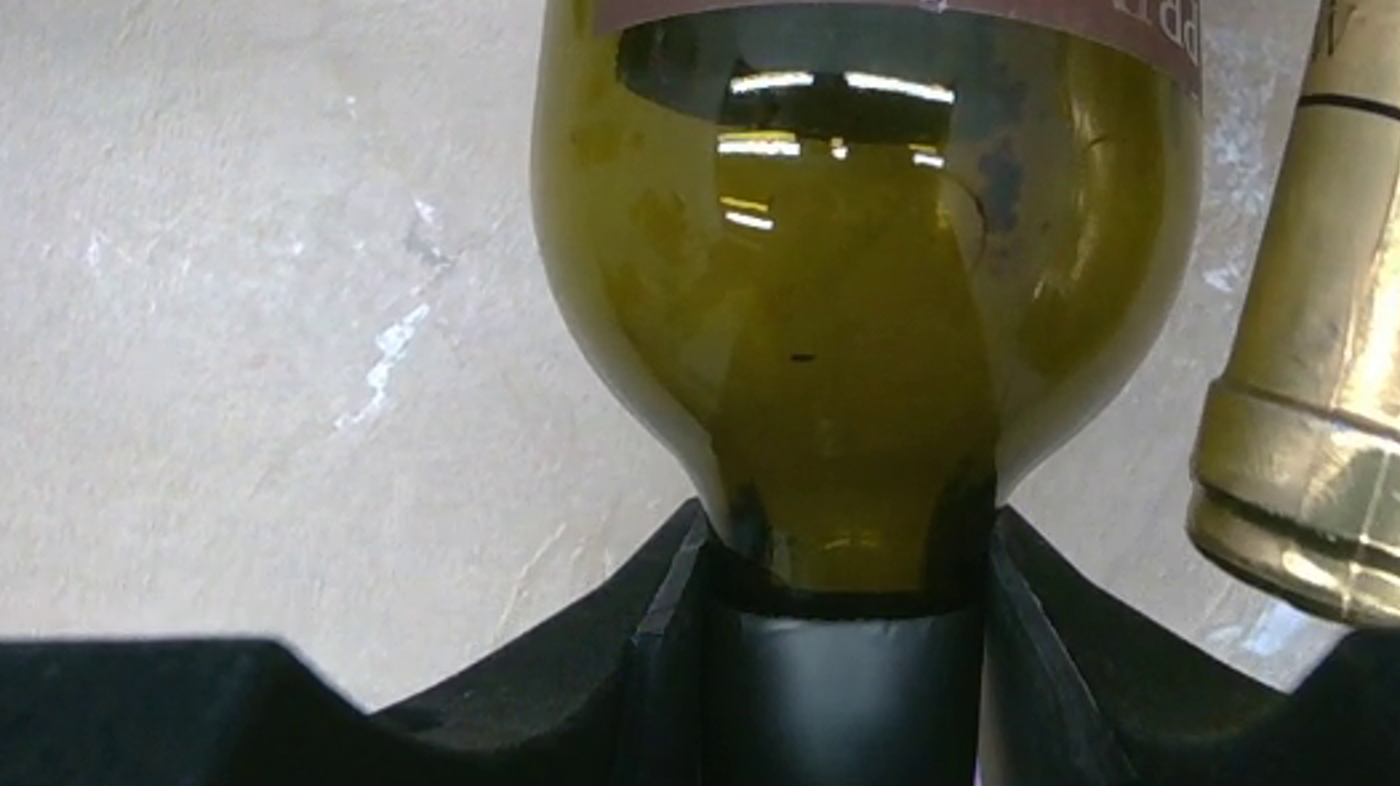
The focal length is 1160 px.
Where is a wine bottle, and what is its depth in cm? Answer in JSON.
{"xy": [862, 155], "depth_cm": 10.1}
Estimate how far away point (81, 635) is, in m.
0.234
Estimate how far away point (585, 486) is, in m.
0.235
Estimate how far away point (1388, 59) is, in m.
0.100
